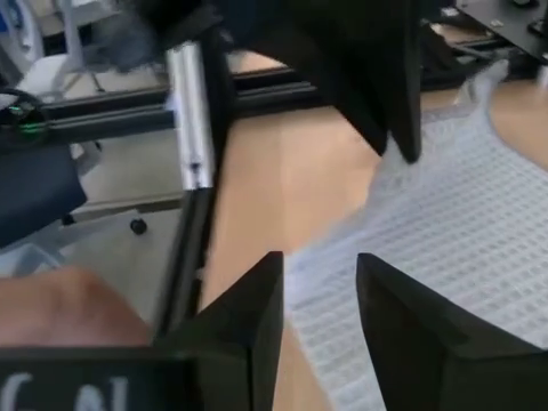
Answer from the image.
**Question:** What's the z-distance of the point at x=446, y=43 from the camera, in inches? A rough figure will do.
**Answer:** 13in

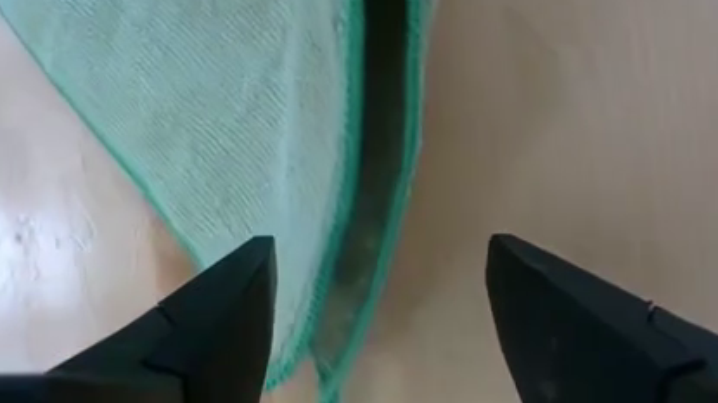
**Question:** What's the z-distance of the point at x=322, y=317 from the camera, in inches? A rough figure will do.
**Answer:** 6in

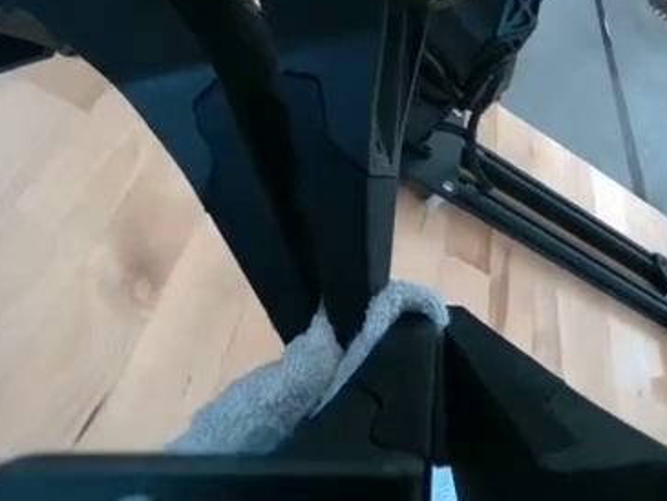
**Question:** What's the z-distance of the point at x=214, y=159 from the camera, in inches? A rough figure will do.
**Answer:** 4in

